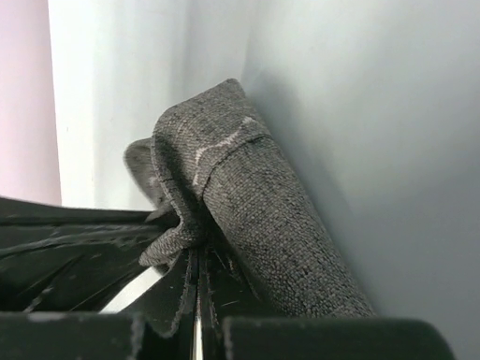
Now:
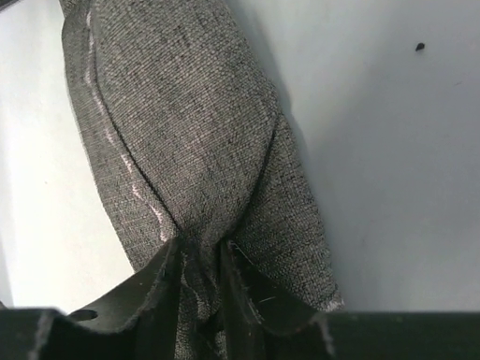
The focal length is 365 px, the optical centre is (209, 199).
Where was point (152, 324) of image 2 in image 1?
on the gripper
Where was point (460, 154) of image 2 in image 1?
out of view
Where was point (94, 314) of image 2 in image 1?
on the gripper
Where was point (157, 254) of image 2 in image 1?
on the gripper
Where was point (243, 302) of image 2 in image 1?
on the gripper
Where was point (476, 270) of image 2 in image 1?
out of view
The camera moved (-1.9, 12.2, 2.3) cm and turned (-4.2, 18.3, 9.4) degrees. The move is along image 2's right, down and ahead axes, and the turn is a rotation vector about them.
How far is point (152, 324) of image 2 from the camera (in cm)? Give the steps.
Match in image 1: it moves with the camera, so can't triangulate
Depth ≈ 8.0 cm
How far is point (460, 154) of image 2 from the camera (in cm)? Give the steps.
Match in image 1: out of view, so can't triangulate
Depth ≈ 11.5 cm
